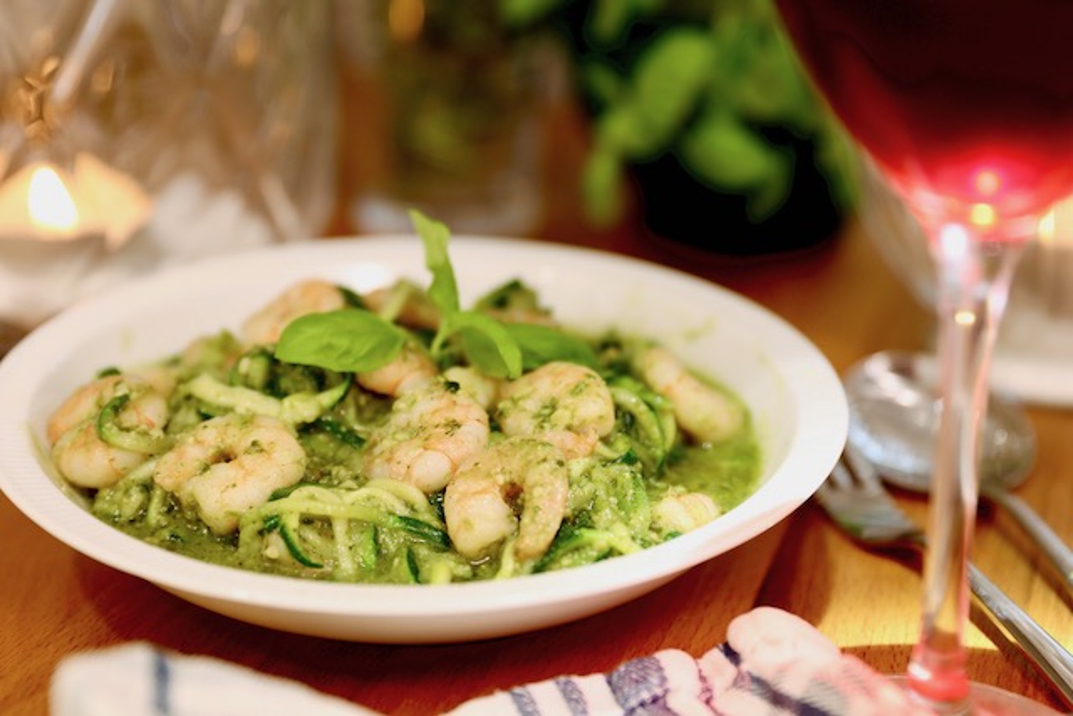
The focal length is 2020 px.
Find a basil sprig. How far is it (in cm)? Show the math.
Location: (456, 326)
Edges: (285, 329), (590, 349)
Size in the image = sqrt((590 - 285)**2 + (349 - 329)**2) = 306 px
Real size ~ 8.8 cm
Distance = focal length * real size / size in the image = 2020 * 8.8 / 306 = 58.1 cm
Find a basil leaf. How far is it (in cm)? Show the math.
Location: (341, 341)
Edges: (279, 341), (406, 339)
Size in the image = sqrt((406 - 279)**2 + (341 - 339)**2) = 127 px
Real size ~ 3.6 cm
Distance = focal length * real size / size in the image = 2020 * 3.6 / 127 = 57.3 cm
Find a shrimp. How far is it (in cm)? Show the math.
Location: (230, 466)
Edges: (161, 487), (300, 445)
Size in the image = sqrt((300 - 161)**2 + (487 - 445)**2) = 145 px
Real size ~ 3.9 cm
Distance = focal length * real size / size in the image = 2020 * 3.9 / 145 = 54.3 cm
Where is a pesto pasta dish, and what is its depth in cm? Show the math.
Location: (408, 435)
Edges: (46, 435), (755, 435)
Size in the image = 755 - 46 = 709 px
Real size ~ 19.6 cm
Distance = focal length * real size / size in the image = 2020 * 19.6 / 709 = 55.8 cm
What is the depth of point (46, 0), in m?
0.72
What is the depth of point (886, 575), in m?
0.58
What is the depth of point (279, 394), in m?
0.59
